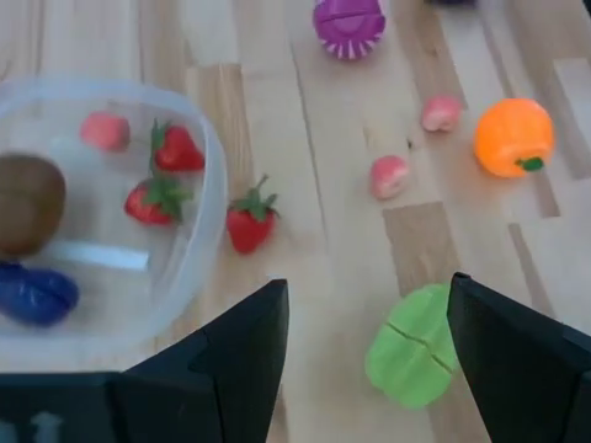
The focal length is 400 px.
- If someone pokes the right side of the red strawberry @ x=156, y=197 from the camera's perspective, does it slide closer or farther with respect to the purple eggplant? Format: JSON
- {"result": "closer"}
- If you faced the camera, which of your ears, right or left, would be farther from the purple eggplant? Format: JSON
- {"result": "left"}
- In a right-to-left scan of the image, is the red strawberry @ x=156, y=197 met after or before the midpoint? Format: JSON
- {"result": "after"}
